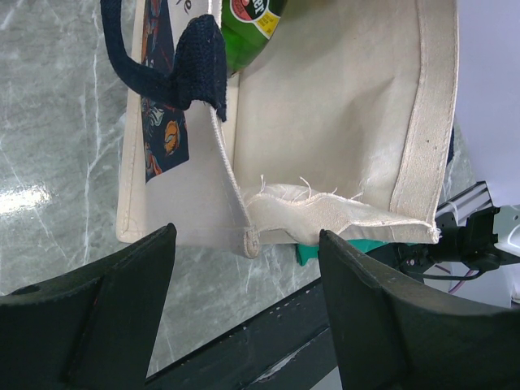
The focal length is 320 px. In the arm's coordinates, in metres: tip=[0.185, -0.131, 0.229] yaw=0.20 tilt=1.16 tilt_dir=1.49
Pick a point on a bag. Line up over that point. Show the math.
Bag: pixel (333, 140)
Going straight down, the gripper lands at: (246, 234)
Error right in the image ≈ 0.126 m
Error up in the image ≈ 0.096 m
Image right, in the arm's axes = (cos(yaw), sin(yaw)) = (cos(0.20), sin(0.20)) = (0.980, 0.199)
Image up, in the arm's axes = (-sin(yaw), cos(yaw)) = (-0.199, 0.980)
Move = error right · image right + error up · image up = 0.126 · (0.980, 0.199) + 0.096 · (-0.199, 0.980) = (0.104, 0.119) m
Goal = tip + move = (0.185, -0.131) + (0.104, 0.119) = (0.289, -0.012) m
Distance to move = √(0.104² + 0.119²) = 0.158 m
Already lined up (within 0.02 m)? 0.158 ≥ 0.02, so no
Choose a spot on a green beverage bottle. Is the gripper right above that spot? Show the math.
Green beverage bottle: pixel (249, 20)
Going straight down, the gripper lands at: (246, 234)
Error right in the image ≈ 0.057 m
Error up in the image ≈ 0.218 m
Image right, in the arm's axes = (cos(yaw), sin(yaw)) = (cos(0.20), sin(0.20)) = (0.980, 0.199)
Image up, in the arm's axes = (-sin(yaw), cos(yaw)) = (-0.199, 0.980)
Move = error right · image right + error up · image up = 0.057 · (0.980, 0.199) + 0.218 · (-0.199, 0.980) = (0.012, 0.225) m
Goal = tip + move = (0.185, -0.131) + (0.012, 0.225) = (0.197, 0.094) m
Distance to move = √(0.012² + 0.225²) = 0.225 m
Lined up (within 0.02 m)? 0.225 ≥ 0.02, so no
